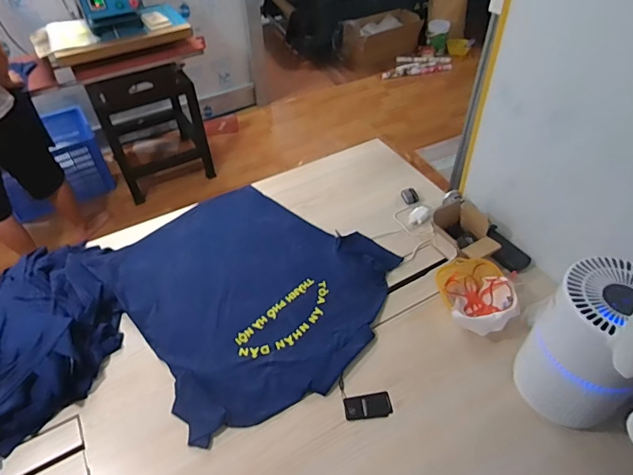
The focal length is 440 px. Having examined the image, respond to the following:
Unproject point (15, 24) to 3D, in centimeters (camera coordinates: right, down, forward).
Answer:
(-152.5, -107.5, 220.3)

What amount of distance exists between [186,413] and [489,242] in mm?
842

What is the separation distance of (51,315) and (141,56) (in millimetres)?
1490

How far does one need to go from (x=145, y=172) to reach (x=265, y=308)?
1.694 m

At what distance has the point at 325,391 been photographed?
0.923m

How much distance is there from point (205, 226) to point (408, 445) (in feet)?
2.676

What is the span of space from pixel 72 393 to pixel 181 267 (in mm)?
399

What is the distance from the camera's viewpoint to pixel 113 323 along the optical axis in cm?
105.7

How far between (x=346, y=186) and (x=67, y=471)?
101.6 cm

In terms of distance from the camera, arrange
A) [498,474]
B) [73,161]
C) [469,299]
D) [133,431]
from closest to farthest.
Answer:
[498,474] → [133,431] → [469,299] → [73,161]

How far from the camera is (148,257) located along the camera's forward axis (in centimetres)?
122.2

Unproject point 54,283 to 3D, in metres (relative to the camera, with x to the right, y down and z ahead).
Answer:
(-0.659, 0.115, 1.094)

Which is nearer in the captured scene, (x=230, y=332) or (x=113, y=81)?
(x=230, y=332)

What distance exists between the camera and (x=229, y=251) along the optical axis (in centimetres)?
123.7

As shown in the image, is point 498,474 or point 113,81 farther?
point 113,81

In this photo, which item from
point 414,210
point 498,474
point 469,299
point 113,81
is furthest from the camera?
point 113,81

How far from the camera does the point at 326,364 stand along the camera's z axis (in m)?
0.960

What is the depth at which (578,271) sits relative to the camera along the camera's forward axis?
755 millimetres

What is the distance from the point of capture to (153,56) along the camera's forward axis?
2.079 metres

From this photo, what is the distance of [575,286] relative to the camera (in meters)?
0.736

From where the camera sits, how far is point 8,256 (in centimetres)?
216.8

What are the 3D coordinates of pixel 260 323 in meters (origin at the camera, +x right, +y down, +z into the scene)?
(-0.137, 0.211, 1.064)

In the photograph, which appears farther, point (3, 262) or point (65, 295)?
point (3, 262)
